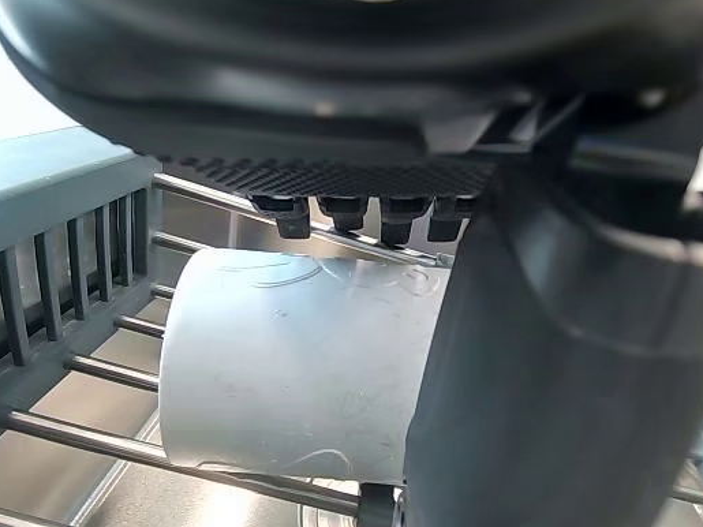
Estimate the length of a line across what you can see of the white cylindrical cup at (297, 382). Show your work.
Real size ≈ 5.9 cm
Edges: (288, 474), (310, 257)
Size in the image = √((310 - 288)² + (474 - 257)²) = 218 px
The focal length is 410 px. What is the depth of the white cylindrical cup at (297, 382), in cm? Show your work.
Depth = focal length × real size / size in the image = 410 × 5.9 / 218 = 11.1 cm
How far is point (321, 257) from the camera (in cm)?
11.4
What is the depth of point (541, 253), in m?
0.049
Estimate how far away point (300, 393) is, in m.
0.105
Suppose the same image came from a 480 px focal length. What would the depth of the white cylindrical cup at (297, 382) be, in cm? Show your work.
Depth = focal length × real size / size in the image = 480 × 5.9 / 218 = 13.0 cm
